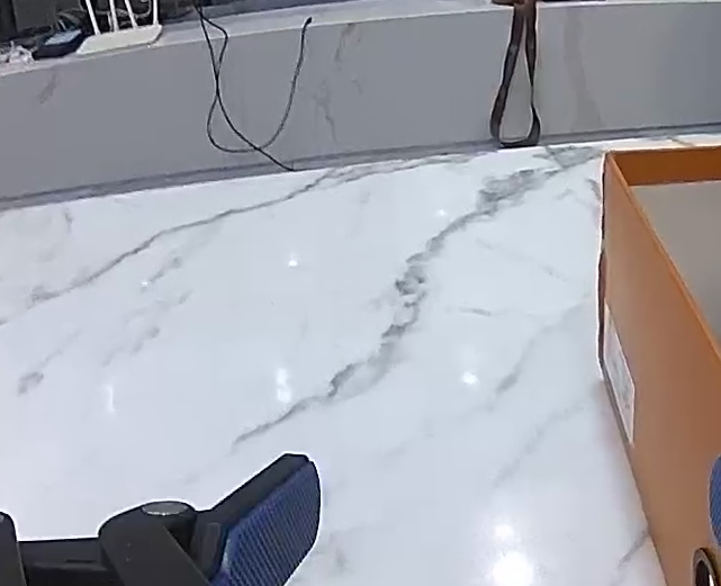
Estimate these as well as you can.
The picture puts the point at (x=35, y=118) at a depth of 1.9 m.
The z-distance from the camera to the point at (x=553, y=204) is 0.6 m.
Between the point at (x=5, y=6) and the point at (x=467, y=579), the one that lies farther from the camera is the point at (x=5, y=6).
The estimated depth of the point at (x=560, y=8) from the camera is 1.7 m.
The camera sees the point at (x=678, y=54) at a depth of 1.8 m.
